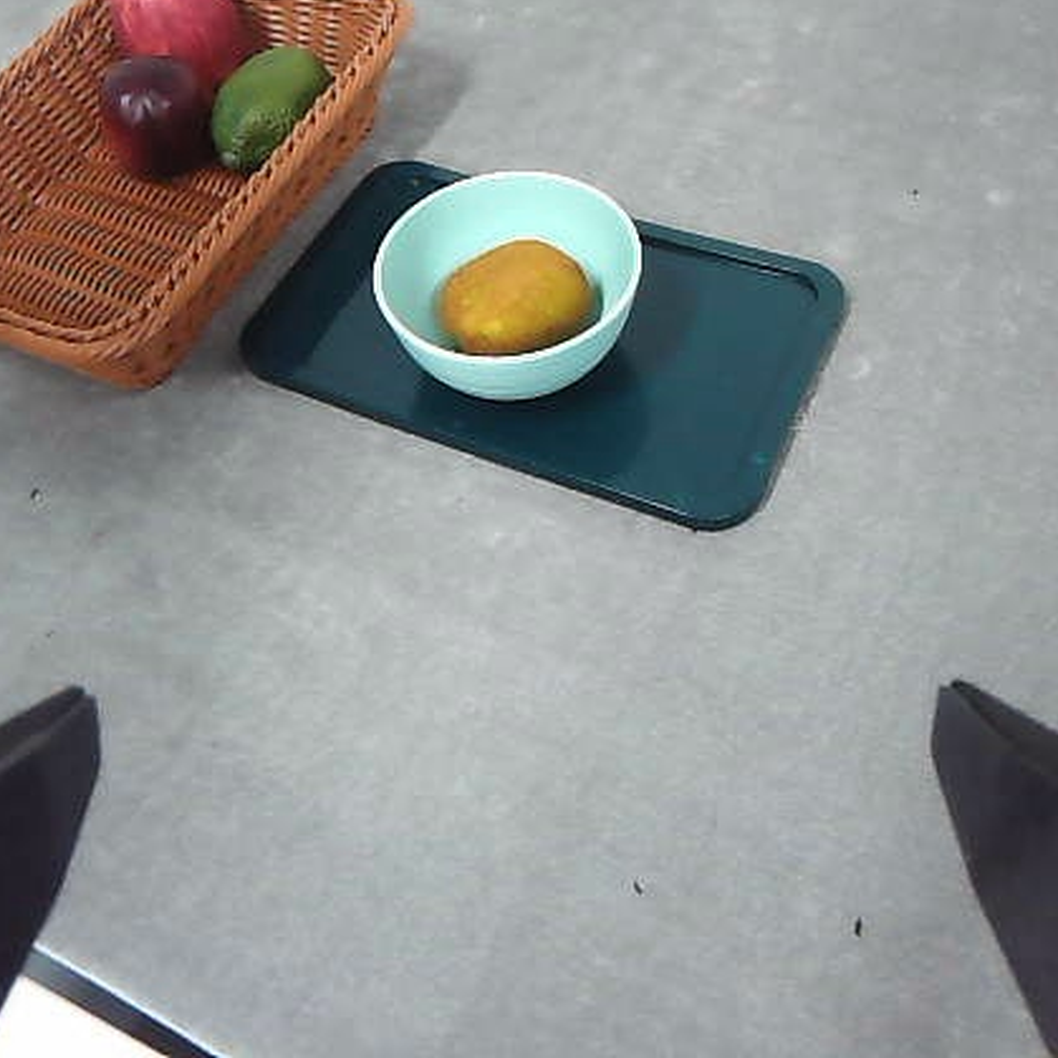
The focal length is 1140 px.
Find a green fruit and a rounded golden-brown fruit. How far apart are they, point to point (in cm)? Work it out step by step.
Green fruit: at (268, 104), depth ~ 59.0 cm
Rounded golden-brown fruit: at (518, 294), depth ~ 50.8 cm
Gap across the image ~ 16.9 cm
Depth gap = 59.0 - 50.8 = 8.2 cm
Distance = sqrt(gap across the image**2 + depth gap**2) = sqrt(16.9**2 + 8.2**2) = 18.8 cm
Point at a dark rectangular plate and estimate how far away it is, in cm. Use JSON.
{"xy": [725, 390], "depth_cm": 52.4}
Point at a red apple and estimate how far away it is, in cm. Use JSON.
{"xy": [178, 13], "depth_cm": 62.2}
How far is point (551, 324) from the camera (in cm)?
51.0
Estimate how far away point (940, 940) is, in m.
0.380
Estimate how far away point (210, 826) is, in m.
0.424
